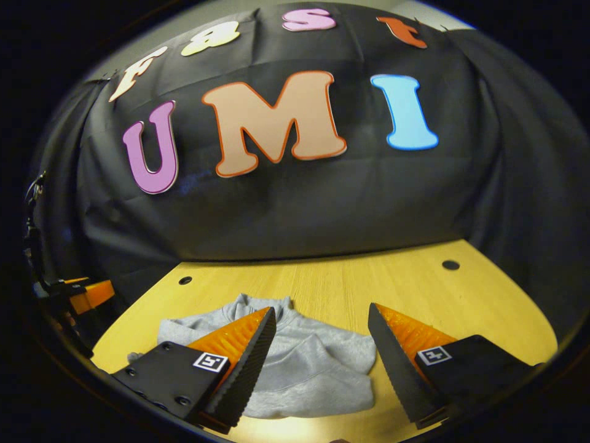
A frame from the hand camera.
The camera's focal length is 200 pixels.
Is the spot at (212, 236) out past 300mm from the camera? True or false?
True
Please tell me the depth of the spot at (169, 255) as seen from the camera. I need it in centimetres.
It's about 61.3cm away.
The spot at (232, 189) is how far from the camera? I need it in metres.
About 0.477m from the camera.
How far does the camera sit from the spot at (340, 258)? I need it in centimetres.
I'd estimate 60.3cm.
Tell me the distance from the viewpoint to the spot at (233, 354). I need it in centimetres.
About 7.5cm from the camera.
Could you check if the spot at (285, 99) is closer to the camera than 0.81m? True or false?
True
